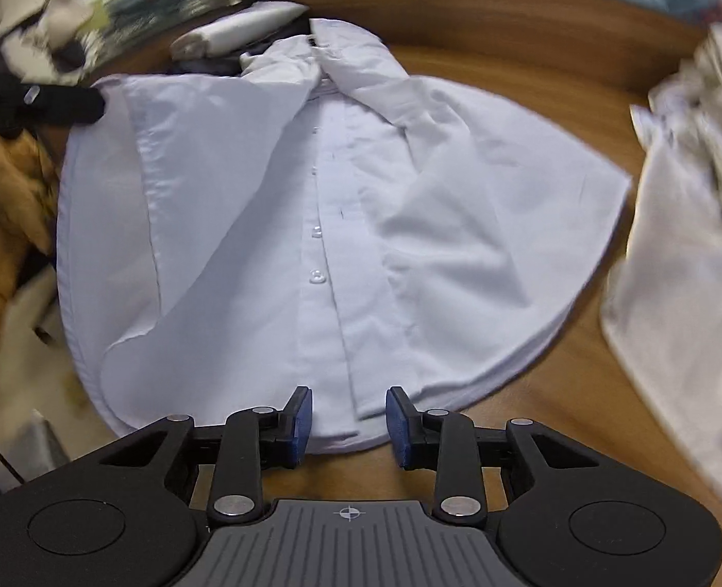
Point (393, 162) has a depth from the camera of 30.0 centimeters.
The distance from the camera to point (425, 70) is 46.8 centimeters.
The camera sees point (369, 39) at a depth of 51.4 centimeters.
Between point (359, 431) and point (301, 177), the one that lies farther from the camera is point (301, 177).
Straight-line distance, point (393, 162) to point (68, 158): 23.9 centimeters.
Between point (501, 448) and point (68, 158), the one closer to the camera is point (501, 448).
